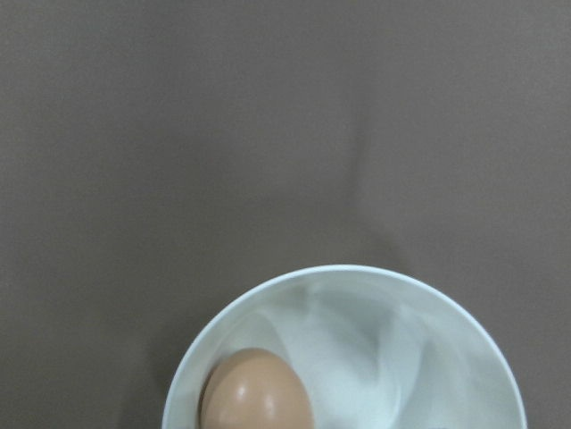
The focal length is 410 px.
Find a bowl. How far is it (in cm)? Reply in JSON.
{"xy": [385, 353], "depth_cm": 17.8}
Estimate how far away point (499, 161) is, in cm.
18.0
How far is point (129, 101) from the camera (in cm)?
18.3
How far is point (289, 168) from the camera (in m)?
0.18
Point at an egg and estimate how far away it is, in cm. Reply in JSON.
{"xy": [252, 391], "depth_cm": 14.5}
